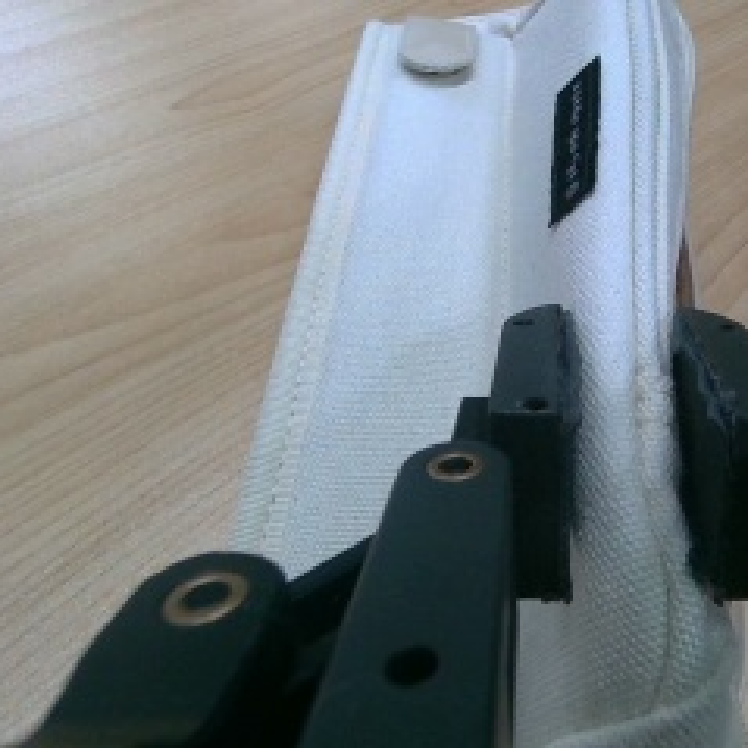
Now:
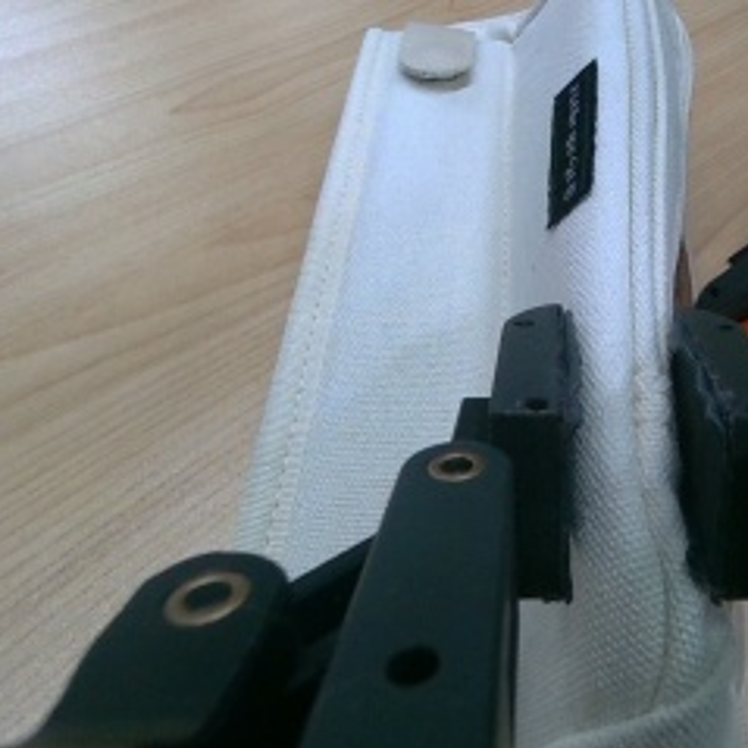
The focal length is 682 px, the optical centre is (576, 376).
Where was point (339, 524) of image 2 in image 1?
[338, 523]
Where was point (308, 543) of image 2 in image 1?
[307, 542]
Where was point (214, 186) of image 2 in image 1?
[214, 182]
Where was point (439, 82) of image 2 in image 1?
[440, 77]
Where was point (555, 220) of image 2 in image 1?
[557, 218]
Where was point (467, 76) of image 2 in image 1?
[469, 71]
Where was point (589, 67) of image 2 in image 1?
[592, 64]
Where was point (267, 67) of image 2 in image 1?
[268, 62]
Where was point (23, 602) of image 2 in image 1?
[21, 601]
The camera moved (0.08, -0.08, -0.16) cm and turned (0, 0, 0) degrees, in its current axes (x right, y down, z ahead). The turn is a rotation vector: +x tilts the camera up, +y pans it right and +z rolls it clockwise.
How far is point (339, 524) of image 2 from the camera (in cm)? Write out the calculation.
Same point in image 1: (338, 523)
Lens distortion: small
With the camera's turn undone = (338, 523) rotated by (0, 0, 0) degrees = (338, 523)
Shift in x = 338 - 339 = -1 px, too small to triangulate
Estimated depth: about 15.8 cm
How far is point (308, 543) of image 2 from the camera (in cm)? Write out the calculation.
Same point in image 1: (307, 542)
Lens distortion: small
With the camera's turn undone = (307, 542) rotated by (0, 0, 0) degrees = (307, 542)
Shift in x = 307 - 308 = -1 px, too small to triangulate
Estimated depth: about 15.4 cm
